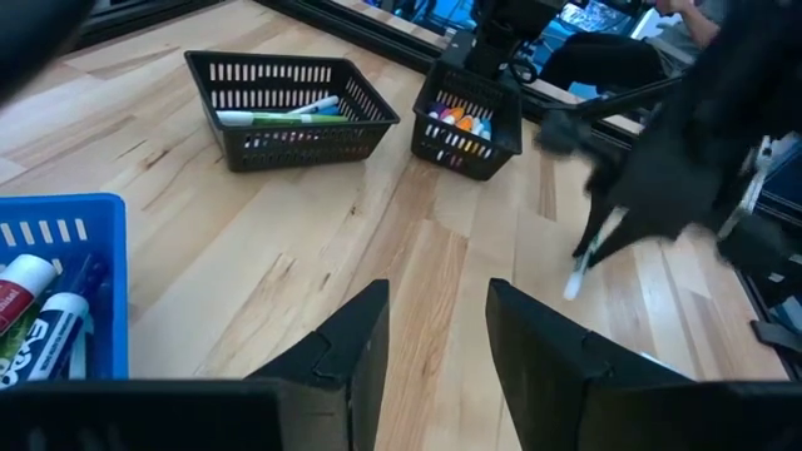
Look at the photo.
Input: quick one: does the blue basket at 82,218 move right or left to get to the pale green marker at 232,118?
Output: Right
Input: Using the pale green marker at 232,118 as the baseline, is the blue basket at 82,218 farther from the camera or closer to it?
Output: Closer
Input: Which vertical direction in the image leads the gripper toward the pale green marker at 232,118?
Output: Up
